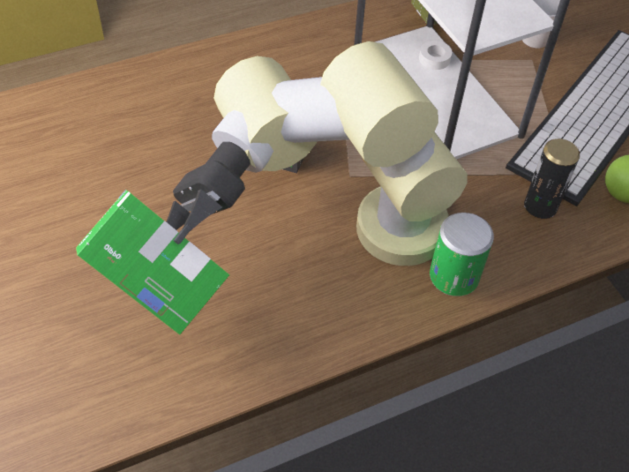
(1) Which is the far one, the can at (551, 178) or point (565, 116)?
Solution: The more distant is point (565, 116).
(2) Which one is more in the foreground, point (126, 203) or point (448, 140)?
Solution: Point (126, 203), it seems.
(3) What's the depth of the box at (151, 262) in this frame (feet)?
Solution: It's 3.4 ft away.
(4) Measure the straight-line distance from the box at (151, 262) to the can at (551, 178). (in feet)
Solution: About 2.0 ft apart.
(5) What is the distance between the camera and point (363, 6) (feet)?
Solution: Its depth is about 4.8 ft.
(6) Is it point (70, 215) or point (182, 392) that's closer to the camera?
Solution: Point (182, 392) is the nearer one.
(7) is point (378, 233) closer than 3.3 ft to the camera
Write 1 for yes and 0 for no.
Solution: 0
